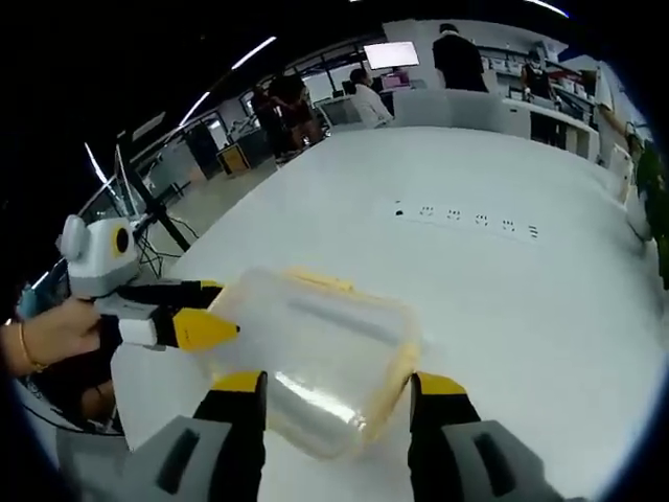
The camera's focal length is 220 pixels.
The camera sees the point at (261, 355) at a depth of 19.0 cm.
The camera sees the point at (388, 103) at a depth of 184.6 cm.
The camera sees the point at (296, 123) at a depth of 278.8 cm.
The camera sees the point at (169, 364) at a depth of 24.2 cm.
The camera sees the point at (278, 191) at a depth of 54.3 cm.
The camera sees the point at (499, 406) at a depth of 11.5 cm.
